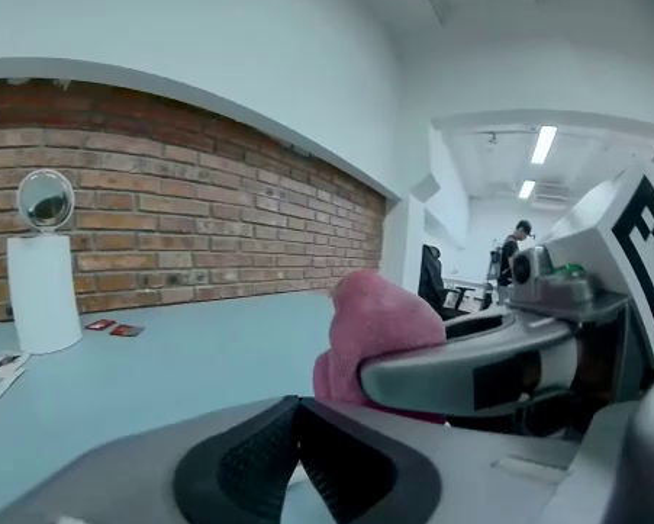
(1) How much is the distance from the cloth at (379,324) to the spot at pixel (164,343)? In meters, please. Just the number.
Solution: 0.435
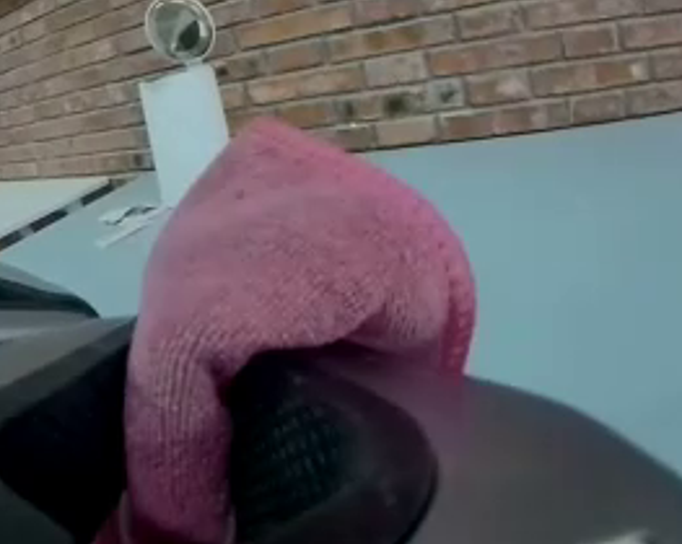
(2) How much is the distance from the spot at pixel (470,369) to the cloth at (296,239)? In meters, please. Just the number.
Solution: 0.227
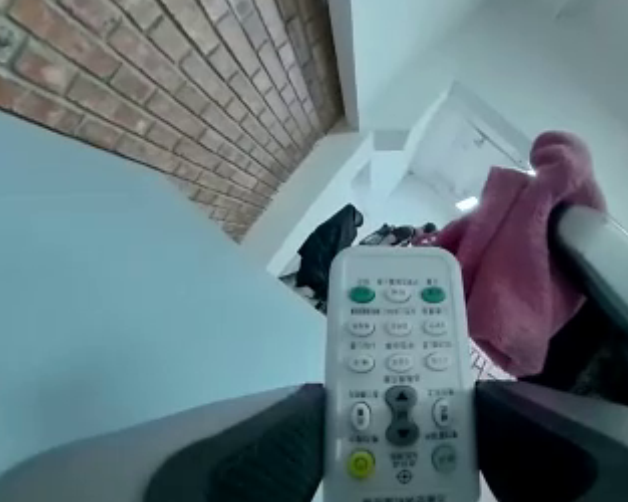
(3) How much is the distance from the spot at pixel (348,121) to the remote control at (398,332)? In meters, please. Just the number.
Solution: 1.664
